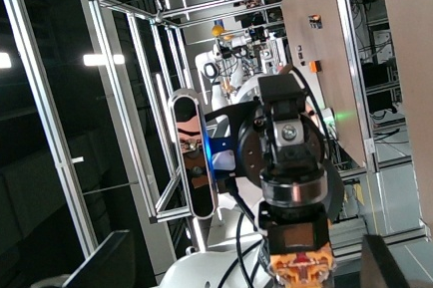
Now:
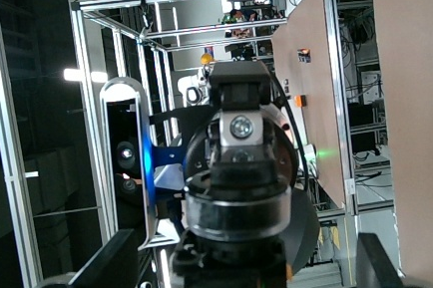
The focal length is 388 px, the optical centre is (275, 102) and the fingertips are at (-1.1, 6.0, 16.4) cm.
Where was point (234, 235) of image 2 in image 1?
[294, 204]
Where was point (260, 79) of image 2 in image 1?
[297, 95]
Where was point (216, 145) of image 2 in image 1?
[273, 145]
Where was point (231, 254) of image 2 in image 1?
[294, 215]
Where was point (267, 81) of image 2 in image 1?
[302, 96]
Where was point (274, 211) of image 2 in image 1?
[318, 188]
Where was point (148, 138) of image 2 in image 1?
[208, 132]
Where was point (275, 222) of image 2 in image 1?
[319, 194]
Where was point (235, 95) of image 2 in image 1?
[281, 108]
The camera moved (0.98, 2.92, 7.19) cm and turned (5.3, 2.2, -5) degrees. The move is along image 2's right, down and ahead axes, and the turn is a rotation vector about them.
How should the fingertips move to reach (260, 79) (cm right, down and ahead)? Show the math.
Same point in image 1: (297, 95)
Lens distortion: small
Corrected for the turn = (297, 95) rotated by (-5.3, -2.2, 5) degrees = (281, 132)
Disparity in y = 132 - 79 = 53 px
Pixels from centre = 132 - 102 = 30 px
Depth = (focal length * move down - pixels from centre * move ahead) / disparity = (388 * 2.92 - 30 * 7.19) / 53 = (1132.96 - 215.7) / 53 = 917.26 / 53 = 17.3 cm
Right of the camera = (x - centre x) * depth / focal length = (260 - 275) * 17.3 / 388 = -0.7 cm
Down from the camera = (y - centre y) * depth / focal length = (79 - 102) * 17.3 / 388 = -1.0 cm
From the fingertips = (right, down, depth) - fingertips = (-0.7, -1.0, 17.3) - (-1.1, 6.0, 16.4) = (0.4, -7.0, 0.9) cm
Would closing now pinch that exact spot? no
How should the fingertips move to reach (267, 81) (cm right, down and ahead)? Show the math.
Same point in image 1: (302, 96)
Lens distortion: small
Corrected for the turn = (302, 96) rotated by (-5.3, -2.2, 5) degrees = (286, 134)
Disparity in y = 134 - 81 = 53 px
Pixels from centre = 134 - 102 = 32 px
Depth = (focal length * move down - pixels from centre * move ahead) / disparity = (388 * 2.92 - 32 * 7.19) / 53 = (1132.96 - 230.08) / 53 = 902.88 / 53 = 17.0 cm
Right of the camera = (x - centre x) * depth / focal length = (267 - 275) * 17.0 / 388 = -0.4 cm
Down from the camera = (y - centre y) * depth / focal length = (81 - 102) * 17.0 / 388 = -0.9 cm
From the fingertips = (right, down, depth) - fingertips = (-0.4, -0.9, 17.0) - (-1.1, 6.0, 16.4) = (0.7, -6.9, 0.6) cm
Would closing now pinch that exact spot? no
